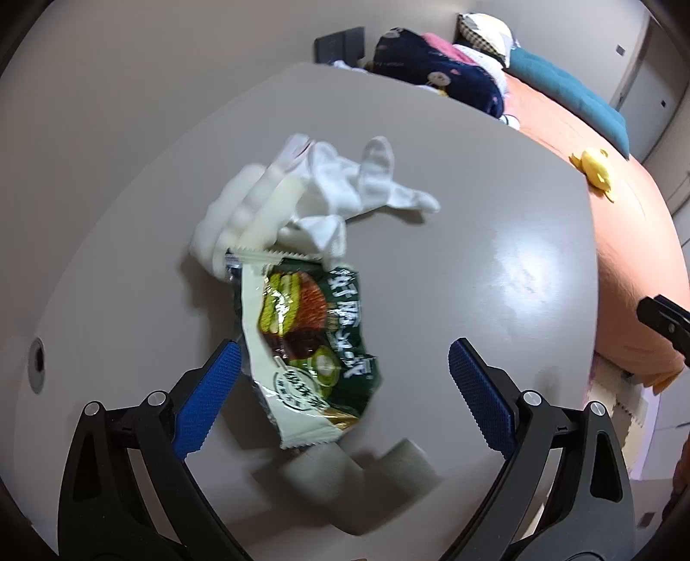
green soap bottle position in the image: not visible
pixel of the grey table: (496, 242)
